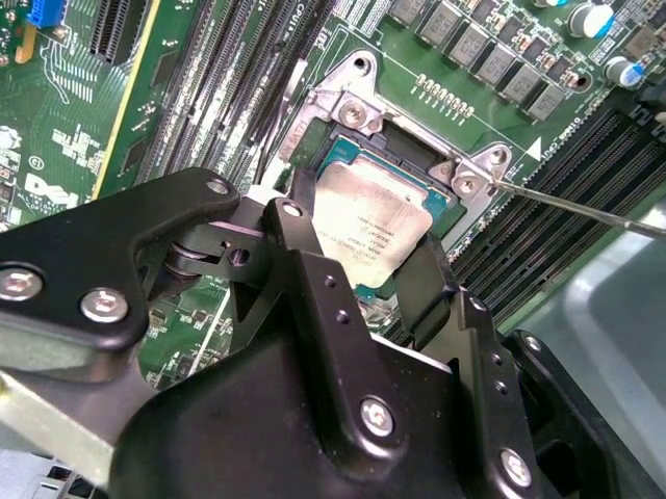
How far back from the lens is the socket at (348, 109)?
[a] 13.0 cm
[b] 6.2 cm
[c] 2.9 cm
a
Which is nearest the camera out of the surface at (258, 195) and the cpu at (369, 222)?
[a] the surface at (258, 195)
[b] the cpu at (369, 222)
a
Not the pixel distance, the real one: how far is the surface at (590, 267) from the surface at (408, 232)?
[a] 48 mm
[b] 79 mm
b
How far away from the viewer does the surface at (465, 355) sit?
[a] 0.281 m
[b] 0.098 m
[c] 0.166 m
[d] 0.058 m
b
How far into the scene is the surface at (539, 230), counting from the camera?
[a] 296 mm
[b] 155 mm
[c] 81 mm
b
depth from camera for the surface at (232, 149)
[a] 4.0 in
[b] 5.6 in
b
